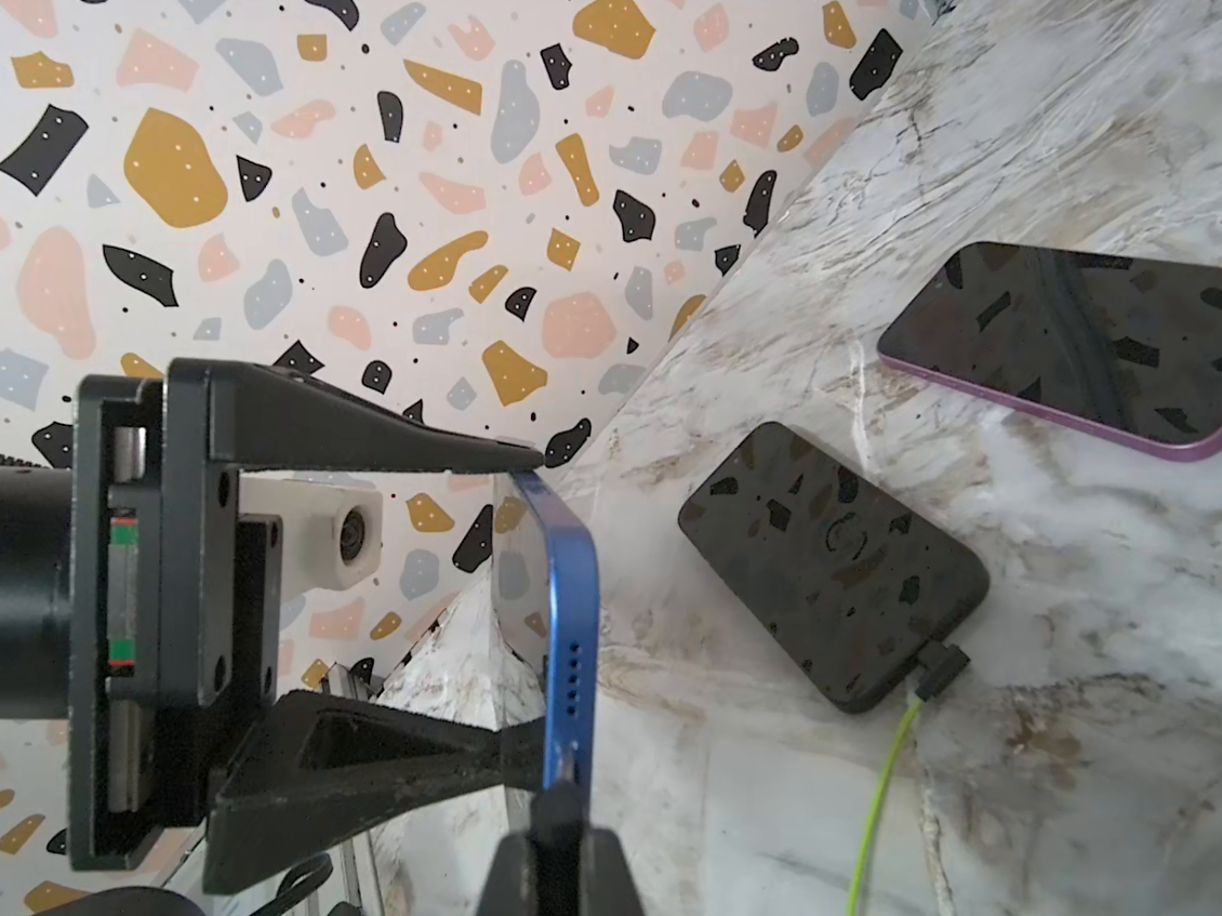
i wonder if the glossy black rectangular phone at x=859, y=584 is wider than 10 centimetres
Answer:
No.
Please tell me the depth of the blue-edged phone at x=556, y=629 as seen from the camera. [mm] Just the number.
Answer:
108
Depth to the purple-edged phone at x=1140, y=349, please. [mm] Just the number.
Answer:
261
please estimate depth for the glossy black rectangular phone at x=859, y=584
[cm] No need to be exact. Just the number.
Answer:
28
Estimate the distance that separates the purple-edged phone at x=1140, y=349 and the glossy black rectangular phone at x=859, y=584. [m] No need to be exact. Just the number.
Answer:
0.13
